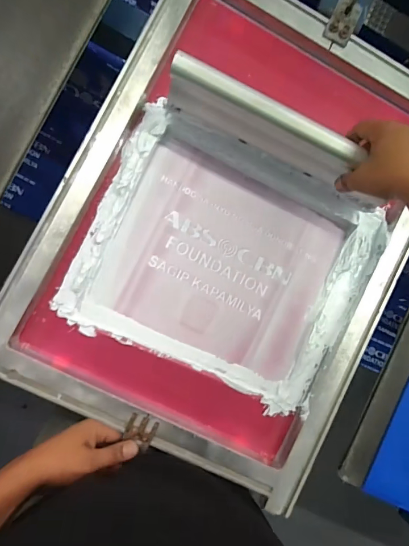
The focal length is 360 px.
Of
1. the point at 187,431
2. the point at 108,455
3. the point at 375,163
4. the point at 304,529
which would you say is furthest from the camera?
the point at 304,529

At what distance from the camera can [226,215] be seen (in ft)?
1.725

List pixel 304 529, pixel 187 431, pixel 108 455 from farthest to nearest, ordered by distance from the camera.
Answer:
pixel 304 529 → pixel 187 431 → pixel 108 455

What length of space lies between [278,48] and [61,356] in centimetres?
53.1

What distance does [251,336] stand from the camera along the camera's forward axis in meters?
0.531

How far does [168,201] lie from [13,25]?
0.305m

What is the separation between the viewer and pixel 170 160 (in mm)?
513

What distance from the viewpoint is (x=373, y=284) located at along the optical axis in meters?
0.531

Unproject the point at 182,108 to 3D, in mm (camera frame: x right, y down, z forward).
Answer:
(-29, -211, 467)

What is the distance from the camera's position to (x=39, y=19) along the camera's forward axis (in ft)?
1.608

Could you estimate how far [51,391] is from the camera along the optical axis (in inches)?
18.64

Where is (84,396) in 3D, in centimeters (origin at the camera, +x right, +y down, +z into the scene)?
(-15.9, 16.4, 48.3)

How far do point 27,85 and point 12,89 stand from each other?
0.020 meters

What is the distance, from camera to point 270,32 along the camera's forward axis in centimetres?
51.9

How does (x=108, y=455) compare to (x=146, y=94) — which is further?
(x=146, y=94)

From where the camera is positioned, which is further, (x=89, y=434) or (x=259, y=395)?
(x=259, y=395)

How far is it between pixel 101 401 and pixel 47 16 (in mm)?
527

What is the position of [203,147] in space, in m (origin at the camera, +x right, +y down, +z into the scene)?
(-0.002, -0.173, 0.503)

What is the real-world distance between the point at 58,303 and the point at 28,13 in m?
0.392

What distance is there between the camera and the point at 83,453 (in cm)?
42.5

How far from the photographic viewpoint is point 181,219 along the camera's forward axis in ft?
1.696

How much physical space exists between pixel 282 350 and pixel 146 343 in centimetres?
19.8
